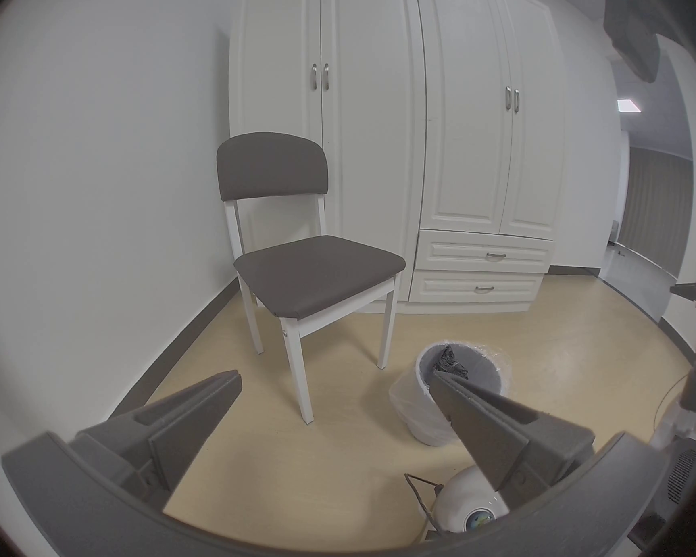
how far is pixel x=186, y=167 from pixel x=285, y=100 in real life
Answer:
521 mm
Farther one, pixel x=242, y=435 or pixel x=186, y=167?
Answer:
The farther one is pixel x=186, y=167.
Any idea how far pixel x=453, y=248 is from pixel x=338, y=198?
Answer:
Around 541 mm.
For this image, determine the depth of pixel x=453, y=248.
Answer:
About 874 mm.
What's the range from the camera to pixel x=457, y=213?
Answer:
It's about 815 mm away.
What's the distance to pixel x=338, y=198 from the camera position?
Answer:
Looks like 808 mm.
